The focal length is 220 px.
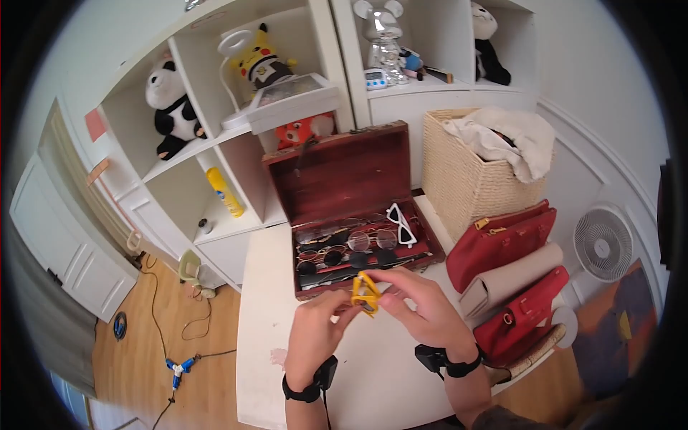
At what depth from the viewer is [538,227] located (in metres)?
0.345

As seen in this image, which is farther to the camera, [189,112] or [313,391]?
[189,112]

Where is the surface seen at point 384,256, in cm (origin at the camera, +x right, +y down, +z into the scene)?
(10.7, 10.3, 53.0)

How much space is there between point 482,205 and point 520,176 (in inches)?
4.62

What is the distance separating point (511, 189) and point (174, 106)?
36.18 inches

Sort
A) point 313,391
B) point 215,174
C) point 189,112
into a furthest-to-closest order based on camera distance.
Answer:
point 215,174, point 189,112, point 313,391

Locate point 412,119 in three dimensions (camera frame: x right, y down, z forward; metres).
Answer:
(0.265, -0.356, 0.733)

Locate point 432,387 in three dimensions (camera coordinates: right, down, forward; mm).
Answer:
(186, 350, 312)

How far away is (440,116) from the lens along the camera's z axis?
54.3 cm

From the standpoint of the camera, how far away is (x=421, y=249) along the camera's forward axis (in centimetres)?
53.0

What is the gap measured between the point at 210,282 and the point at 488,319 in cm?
155.7

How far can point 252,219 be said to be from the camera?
2.361ft

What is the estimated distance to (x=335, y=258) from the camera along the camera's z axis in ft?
1.781

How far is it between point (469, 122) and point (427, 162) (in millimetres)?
237

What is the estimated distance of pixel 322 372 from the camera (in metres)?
0.273

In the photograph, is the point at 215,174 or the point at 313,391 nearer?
the point at 313,391

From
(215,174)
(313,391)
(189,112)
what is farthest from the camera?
(215,174)

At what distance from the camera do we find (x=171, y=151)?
513 millimetres

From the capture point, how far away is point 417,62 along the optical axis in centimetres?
56.2

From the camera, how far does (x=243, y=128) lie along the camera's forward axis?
47.9 centimetres

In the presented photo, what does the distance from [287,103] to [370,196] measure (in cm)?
36.4

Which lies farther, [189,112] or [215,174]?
[215,174]

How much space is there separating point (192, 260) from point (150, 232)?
1.209 ft
